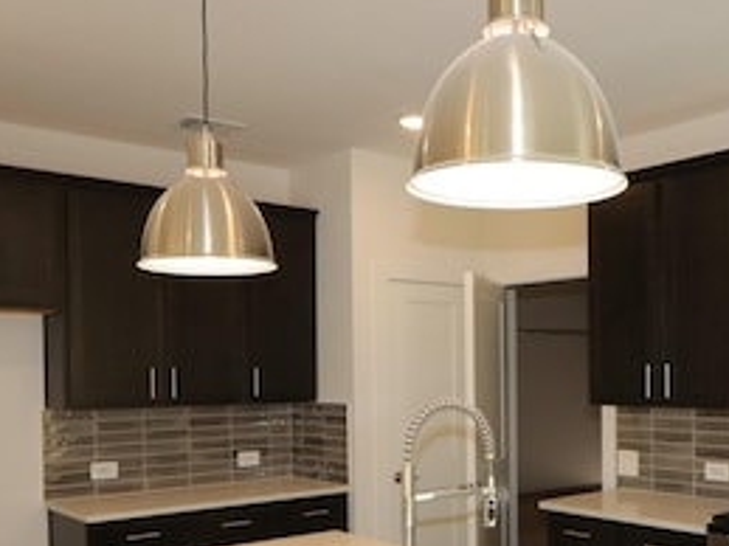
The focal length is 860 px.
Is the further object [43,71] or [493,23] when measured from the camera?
[43,71]

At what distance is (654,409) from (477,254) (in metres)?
1.49

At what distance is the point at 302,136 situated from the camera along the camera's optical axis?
449 centimetres

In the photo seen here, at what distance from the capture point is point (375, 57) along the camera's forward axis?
11.0 feet

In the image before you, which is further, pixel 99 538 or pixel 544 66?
pixel 99 538

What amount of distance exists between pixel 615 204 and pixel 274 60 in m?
1.56

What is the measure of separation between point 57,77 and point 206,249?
1.75 meters

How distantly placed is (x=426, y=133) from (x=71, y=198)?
3252 millimetres

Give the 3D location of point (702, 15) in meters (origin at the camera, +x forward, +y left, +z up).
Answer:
(2.79, -1.12, 0.84)

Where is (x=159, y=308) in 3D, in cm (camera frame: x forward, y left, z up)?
(445, 97, -20)

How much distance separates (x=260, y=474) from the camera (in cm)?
495

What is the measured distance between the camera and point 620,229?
3.78 meters

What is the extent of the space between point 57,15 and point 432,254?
2.34 m

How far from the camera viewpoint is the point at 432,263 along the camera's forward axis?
4.87 meters

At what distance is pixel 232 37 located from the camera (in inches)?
127

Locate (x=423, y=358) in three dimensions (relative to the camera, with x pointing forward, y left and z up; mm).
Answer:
(4764, -347, -485)

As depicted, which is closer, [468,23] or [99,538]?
[468,23]

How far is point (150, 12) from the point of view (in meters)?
3.03

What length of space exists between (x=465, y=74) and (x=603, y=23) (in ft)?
5.90

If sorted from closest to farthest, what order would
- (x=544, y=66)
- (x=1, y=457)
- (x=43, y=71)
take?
1. (x=544, y=66)
2. (x=43, y=71)
3. (x=1, y=457)

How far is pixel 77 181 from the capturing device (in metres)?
4.31

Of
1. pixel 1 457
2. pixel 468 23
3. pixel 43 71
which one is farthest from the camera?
pixel 1 457

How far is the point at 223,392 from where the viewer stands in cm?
457
